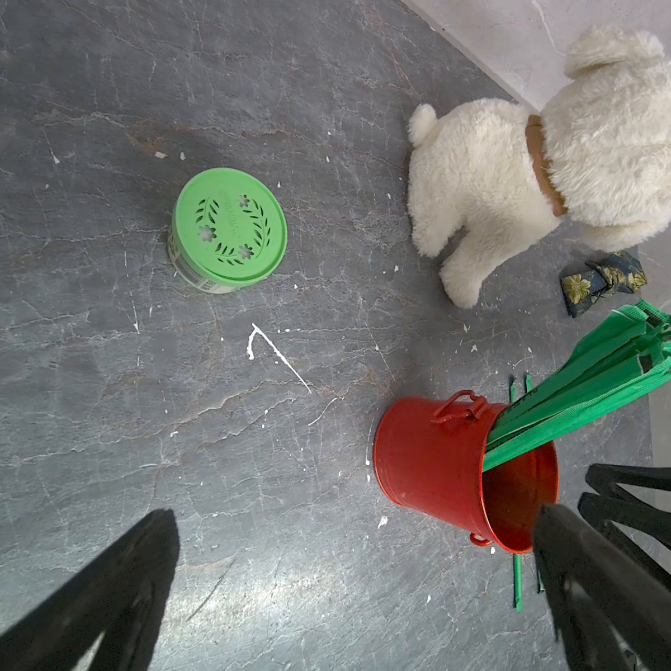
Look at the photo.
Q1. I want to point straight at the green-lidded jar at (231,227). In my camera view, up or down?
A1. As shown by the wrist cam, the gripper reaches the green-lidded jar at (231,227) in aim by moving up.

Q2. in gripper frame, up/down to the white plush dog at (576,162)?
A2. To bring the jaws onto the white plush dog at (576,162) vertically in the wrist view, the gripper should travel 6.0 cm up.

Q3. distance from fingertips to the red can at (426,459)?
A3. The distance from the fingertips to the red can at (426,459) is 19.2 cm.

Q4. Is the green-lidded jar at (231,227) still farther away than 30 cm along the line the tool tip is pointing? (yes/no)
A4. No

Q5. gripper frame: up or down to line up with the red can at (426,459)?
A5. In gripper coordinates, the vertical direction toward the red can at (426,459) is down.

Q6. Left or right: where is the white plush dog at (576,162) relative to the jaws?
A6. The white plush dog at (576,162) lies to the gripper's right.

